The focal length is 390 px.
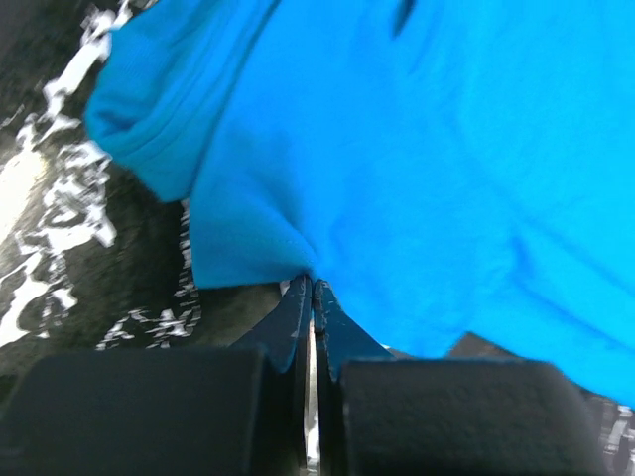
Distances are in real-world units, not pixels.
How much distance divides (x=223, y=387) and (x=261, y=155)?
0.385 feet

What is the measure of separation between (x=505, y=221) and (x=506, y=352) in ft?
0.289

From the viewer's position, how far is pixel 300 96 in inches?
5.71

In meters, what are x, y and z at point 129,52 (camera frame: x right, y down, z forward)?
(-0.058, -0.058, 0.118)

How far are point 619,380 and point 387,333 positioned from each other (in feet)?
0.796

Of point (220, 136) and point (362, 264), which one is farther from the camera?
point (362, 264)

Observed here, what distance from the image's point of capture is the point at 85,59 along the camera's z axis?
12.9 centimetres

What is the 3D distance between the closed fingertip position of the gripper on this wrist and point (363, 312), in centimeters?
3.9

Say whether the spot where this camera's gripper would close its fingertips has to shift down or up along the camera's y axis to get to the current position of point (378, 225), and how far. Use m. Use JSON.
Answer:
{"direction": "up", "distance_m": 0.026}

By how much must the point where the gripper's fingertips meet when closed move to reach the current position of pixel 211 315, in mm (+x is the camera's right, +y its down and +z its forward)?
(-42, 11, 8)

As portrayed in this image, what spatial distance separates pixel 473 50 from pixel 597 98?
0.123 metres

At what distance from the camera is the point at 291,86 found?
0.142 meters

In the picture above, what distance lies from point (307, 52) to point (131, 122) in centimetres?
6.8

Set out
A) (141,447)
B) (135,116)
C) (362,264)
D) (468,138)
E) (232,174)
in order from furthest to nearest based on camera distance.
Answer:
(468,138)
(362,264)
(232,174)
(135,116)
(141,447)

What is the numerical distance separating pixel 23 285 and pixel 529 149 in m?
0.258

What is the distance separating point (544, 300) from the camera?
9.48 inches

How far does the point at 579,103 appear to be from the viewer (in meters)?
0.251

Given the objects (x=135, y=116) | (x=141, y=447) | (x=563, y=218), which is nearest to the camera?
(x=141, y=447)

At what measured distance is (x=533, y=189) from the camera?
236 mm

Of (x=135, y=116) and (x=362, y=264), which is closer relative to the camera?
(x=135, y=116)

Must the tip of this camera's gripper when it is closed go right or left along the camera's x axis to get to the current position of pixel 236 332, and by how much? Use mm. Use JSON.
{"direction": "left", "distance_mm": 33}

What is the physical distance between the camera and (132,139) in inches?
4.31

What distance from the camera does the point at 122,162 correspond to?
0.381ft

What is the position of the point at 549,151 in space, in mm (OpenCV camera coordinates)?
(144, -57, 240)

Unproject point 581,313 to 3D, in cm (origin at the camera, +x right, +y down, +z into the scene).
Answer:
(17.7, 4.9, 25.8)

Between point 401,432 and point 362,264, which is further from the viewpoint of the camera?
point 362,264

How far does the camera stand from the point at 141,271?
144mm
